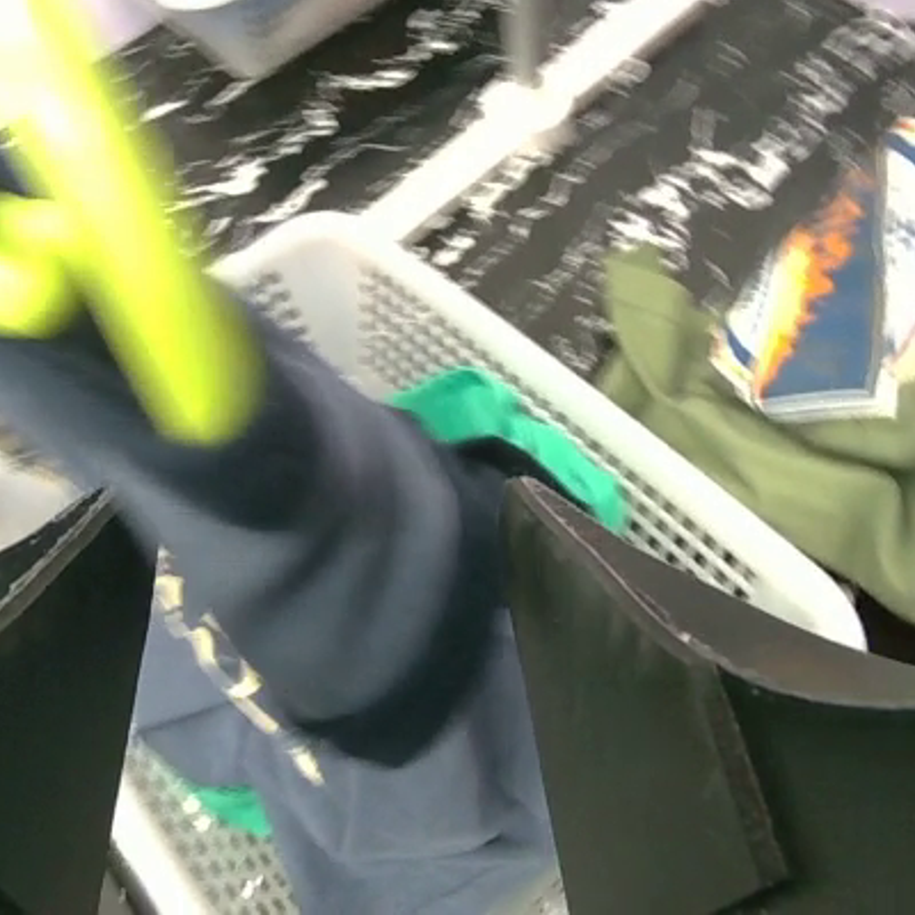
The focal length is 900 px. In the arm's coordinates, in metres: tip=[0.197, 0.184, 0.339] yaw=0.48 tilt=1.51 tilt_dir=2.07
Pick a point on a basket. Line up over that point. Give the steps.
Basket: at (383, 319)
Spot straight below the gripper: (444, 771)
Error right in the image ≈ -0.022 m
Error up in the image ≈ 0.250 m
Image right, in the arm's axes = (cos(yaw), sin(yaw)) = (cos(0.48), sin(0.48)) = (0.887, 0.462)
Image up, in the arm's axes = (-sin(yaw), cos(yaw)) = (-0.462, 0.887)
Move = error right * image right + error up * image up = -0.022 * (0.887, 0.462) + 0.250 * (-0.462, 0.887) = (-0.135, 0.212) m
New position = tip + move = (0.197, 0.184) + (-0.135, 0.212) = (0.062, 0.396) m
Distance to move = sqrt((-0.135)^2 + 0.212^2) = 0.251 m
Lined up before the move (within 0.02 m)? 0.251 >= 0.02, so no
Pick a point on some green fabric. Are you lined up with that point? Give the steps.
Green fabric: at (906, 502)
Spot straight below the gripper: (444, 771)
Error right in the image ≈ 0.193 m
Error up in the image ≈ 0.099 m
Image right, in the arm's axes = (cos(yaw), sin(yaw)) = (cos(0.48), sin(0.48)) = (0.887, 0.462)
Image up, in the arm's axes = (-sin(yaw), cos(yaw)) = (-0.462, 0.887)
Move = error right * image right + error up * image up = 0.193 * (0.887, 0.462) + 0.099 * (-0.462, 0.887) = (0.125, 0.177) m
New position = tip + move = (0.197, 0.184) + (0.125, 0.177) = (0.322, 0.361) m
Distance to move = sqrt(0.125^2 + 0.177^2) = 0.217 m
Lined up (within 0.02 m)? 0.217 >= 0.02, so no
